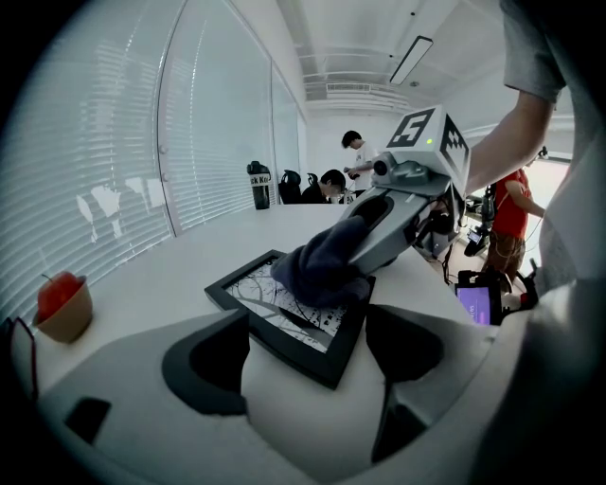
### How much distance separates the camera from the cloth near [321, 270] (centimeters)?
approximately 11.6 cm

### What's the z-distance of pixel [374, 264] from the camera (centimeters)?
approximately 12.2 cm

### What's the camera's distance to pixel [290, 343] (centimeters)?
approximately 8.5 cm

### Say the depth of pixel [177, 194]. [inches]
approximately 16.4 in

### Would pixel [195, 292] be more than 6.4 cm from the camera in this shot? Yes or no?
yes

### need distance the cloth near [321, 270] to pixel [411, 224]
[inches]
approximately 3.4 in

